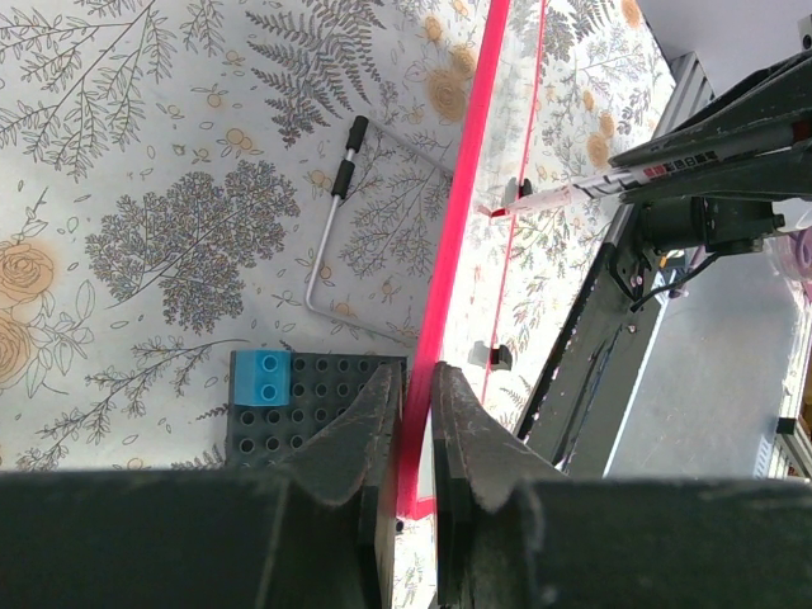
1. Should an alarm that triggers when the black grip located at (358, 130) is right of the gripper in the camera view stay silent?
yes
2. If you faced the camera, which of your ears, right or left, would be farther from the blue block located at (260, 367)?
left
